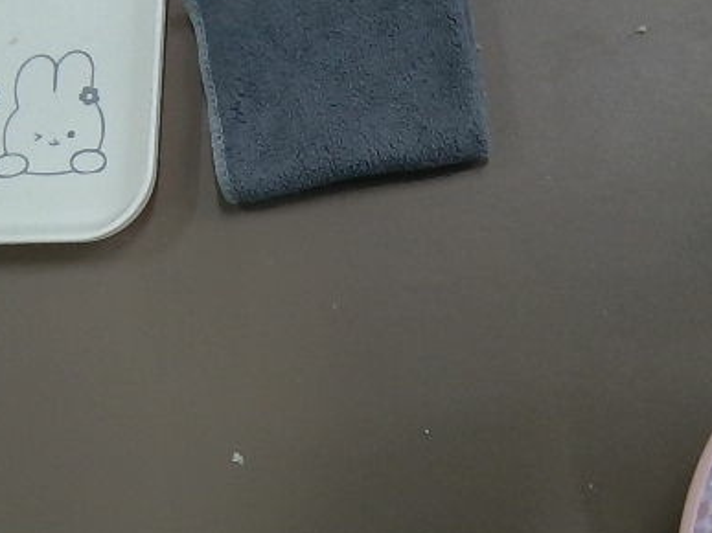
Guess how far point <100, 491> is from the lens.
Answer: Estimated at 378mm.
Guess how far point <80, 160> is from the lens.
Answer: Estimated at 412mm.
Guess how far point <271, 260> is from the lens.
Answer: Estimated at 386mm.
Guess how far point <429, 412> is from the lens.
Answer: Estimated at 359mm.
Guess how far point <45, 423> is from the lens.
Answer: Estimated at 390mm.
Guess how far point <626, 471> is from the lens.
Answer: Estimated at 339mm.
